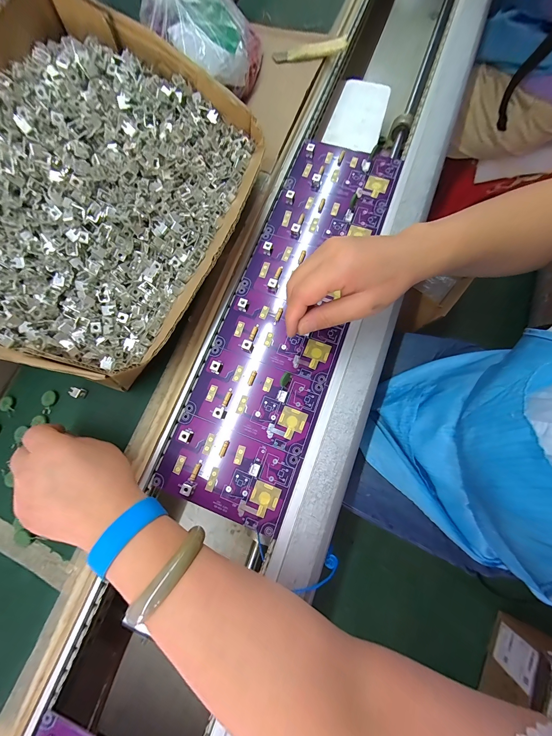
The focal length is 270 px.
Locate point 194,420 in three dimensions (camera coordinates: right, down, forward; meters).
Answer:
(-0.093, 0.059, 0.303)

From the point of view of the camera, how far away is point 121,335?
289mm

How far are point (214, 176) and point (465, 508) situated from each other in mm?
512

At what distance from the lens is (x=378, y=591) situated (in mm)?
1098

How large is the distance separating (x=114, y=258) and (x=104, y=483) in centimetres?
23.3

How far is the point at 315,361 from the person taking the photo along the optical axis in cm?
31.1

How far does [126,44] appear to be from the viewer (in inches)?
12.08

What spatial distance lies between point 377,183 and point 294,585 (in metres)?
0.485

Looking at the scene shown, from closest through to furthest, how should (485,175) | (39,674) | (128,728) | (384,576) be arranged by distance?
(39,674) < (128,728) < (485,175) < (384,576)

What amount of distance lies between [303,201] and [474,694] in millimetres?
482

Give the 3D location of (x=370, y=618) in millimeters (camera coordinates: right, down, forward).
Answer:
(369, 974, 1044)

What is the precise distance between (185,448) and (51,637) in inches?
7.87

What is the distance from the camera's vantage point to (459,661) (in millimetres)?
941

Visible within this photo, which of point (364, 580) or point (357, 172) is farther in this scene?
point (364, 580)

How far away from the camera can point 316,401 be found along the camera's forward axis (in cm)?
30.0

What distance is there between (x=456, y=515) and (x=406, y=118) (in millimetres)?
640

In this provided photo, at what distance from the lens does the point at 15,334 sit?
256 mm

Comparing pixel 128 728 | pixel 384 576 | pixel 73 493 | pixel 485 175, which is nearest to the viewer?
pixel 73 493

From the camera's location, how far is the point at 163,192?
0.301 meters

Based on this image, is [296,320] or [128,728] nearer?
[296,320]

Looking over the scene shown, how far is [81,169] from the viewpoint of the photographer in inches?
10.85

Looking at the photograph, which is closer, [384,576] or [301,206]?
[301,206]

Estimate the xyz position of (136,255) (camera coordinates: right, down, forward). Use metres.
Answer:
(-0.157, -0.126, 0.301)
